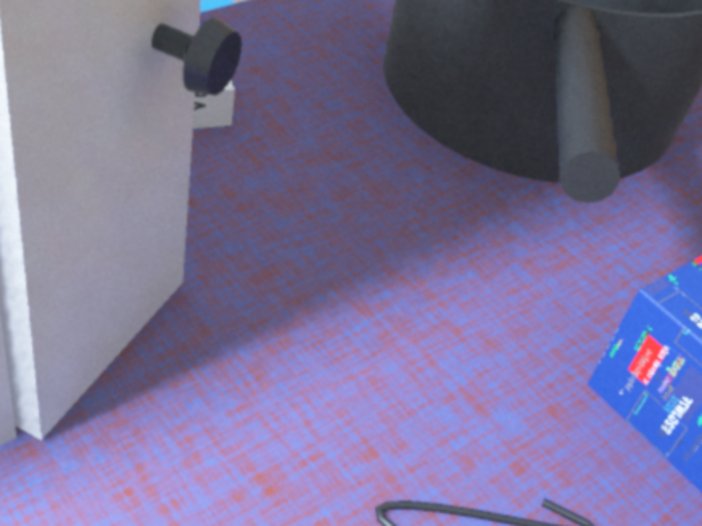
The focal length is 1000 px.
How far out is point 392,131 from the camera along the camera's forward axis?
23.99 inches

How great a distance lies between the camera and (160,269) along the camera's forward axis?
1.497 ft

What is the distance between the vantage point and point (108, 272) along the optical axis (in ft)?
1.333

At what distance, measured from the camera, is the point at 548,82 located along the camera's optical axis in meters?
0.550

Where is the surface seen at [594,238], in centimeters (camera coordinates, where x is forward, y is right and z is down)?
(56.9, 13.6, -1.3)

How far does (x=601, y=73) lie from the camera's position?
0.450 metres

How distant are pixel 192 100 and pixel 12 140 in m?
0.119

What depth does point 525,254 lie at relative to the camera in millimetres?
550

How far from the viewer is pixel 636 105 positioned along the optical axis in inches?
22.24

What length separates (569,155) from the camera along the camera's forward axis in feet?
1.259

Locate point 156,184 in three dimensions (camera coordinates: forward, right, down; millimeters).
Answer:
(414, -81, -33)

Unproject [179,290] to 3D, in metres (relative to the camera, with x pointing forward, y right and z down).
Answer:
(0.490, -0.085, 0.013)

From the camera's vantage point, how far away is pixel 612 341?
0.467 meters

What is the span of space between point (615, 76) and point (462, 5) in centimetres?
9.0
